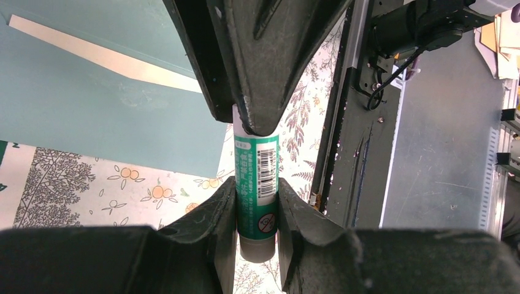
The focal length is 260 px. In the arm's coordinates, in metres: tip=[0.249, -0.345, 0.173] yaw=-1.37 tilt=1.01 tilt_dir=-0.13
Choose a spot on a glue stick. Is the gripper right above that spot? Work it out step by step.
Glue stick: pixel (255, 148)
Spot straight below the gripper: (191, 173)
Gap right in the image ~ -0.020 m, ignoring height (the point only appears right of the landing spot because of the viewpoint)
Gap up in the image ~ 0.016 m
Image right, in the arm's axes = (cos(yaw), sin(yaw)) = (cos(-1.37), sin(-1.37)) = (0.199, -0.980)
Image up, in the arm's axes = (-sin(yaw), cos(yaw)) = (0.980, 0.199)
Move = gap right * image right + gap up * image up = -0.020 * (0.199, -0.980) + 0.016 * (0.980, 0.199) = (0.012, 0.023) m
New position = tip + move = (0.249, -0.345) + (0.012, 0.023) = (0.261, -0.322) m
Length of the move = sqrt(0.012**2 + 0.023**2) = 0.026 m
Lined up (within 0.02 m)? 0.026 >= 0.02, so no
